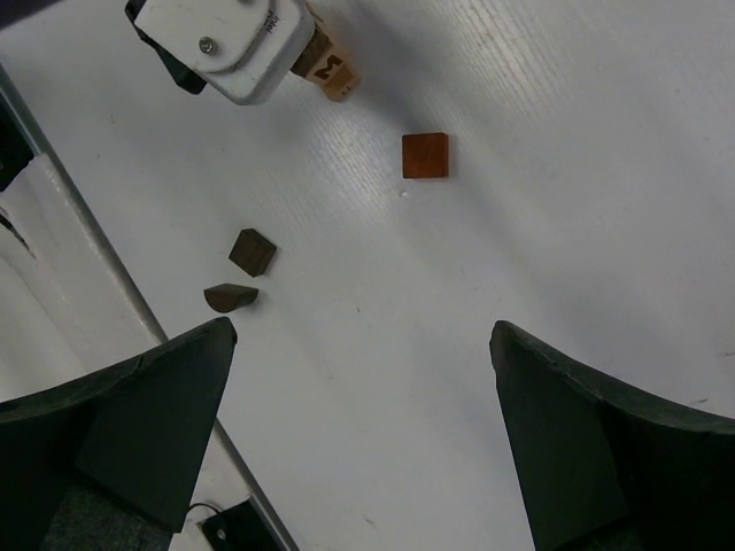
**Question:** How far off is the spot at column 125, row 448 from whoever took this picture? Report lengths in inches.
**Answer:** 3.5

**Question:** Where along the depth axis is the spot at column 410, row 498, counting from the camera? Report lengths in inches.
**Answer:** 15.0

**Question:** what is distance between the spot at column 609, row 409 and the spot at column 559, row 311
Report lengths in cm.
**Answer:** 24.9

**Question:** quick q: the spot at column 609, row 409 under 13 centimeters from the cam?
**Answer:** yes

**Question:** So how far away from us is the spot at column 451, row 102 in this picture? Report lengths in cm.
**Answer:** 30.9

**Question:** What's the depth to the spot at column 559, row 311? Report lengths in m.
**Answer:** 0.310

